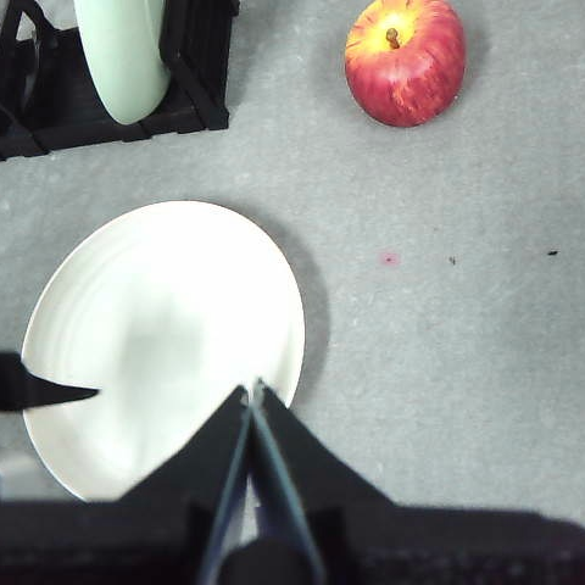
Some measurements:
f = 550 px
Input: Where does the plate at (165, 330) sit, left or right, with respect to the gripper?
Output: left
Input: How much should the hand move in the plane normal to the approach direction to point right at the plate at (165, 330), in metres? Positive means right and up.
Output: [-0.06, -0.09]
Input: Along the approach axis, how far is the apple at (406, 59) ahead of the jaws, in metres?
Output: 0.22
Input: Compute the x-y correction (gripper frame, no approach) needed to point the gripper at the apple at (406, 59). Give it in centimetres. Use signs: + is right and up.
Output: [8, 8]
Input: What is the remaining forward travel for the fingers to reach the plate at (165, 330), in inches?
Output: 9
